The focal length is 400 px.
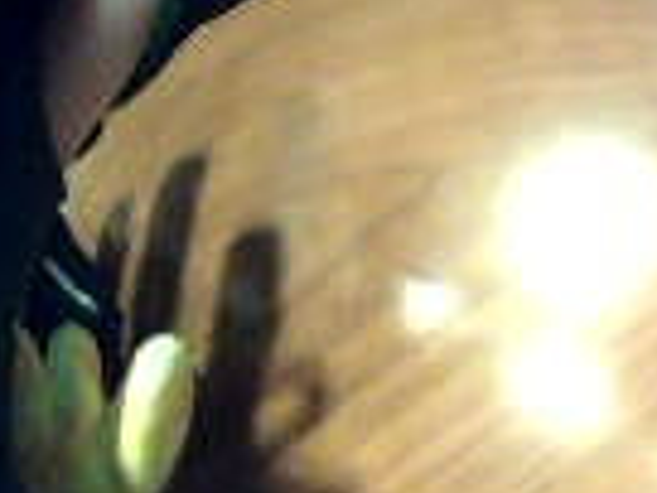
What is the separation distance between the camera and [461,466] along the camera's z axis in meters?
0.074

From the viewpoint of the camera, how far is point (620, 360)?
0.226ft

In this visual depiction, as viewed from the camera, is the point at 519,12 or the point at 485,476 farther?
the point at 519,12

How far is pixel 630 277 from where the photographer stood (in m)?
0.073

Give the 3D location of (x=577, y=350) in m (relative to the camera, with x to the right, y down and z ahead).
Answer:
(0.054, 0.023, 0.073)

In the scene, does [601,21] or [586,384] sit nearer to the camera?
[586,384]

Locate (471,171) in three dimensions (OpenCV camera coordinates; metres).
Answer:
(0.032, -0.018, 0.091)

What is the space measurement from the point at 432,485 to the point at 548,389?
34 millimetres

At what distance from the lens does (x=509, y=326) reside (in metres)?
0.079

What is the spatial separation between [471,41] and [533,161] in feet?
0.142

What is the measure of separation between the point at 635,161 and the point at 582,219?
25mm

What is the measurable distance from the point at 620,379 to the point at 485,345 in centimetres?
3.4

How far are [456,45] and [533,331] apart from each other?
8.2 cm

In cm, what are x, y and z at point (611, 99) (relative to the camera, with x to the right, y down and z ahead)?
(7.1, -4.6, 8.8)

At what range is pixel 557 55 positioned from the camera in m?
0.096

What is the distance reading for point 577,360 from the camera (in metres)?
0.072

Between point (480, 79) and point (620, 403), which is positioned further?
point (480, 79)

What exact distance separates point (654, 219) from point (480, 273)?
0.159 feet

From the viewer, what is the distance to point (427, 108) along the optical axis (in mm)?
99

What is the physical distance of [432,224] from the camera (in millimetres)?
89

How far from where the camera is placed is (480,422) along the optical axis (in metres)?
0.075
